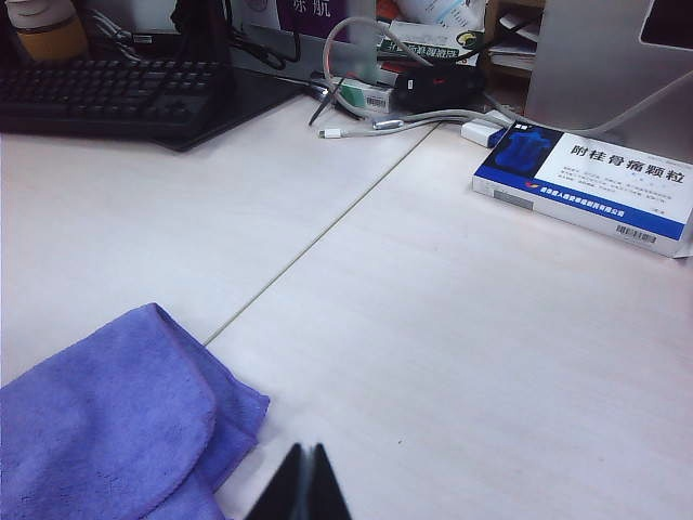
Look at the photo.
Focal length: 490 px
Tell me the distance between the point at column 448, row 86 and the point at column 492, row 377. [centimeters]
Roughly 38.8 cm.
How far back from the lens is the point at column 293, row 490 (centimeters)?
Depth: 8.5 cm.
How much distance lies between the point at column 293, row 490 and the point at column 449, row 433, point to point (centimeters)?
Somewhere around 24.8 cm.
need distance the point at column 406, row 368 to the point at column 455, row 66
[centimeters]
Just about 42.1 cm.
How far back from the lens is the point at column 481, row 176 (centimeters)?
Depth: 48.9 cm.
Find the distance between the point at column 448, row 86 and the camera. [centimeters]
About 59.7 cm.
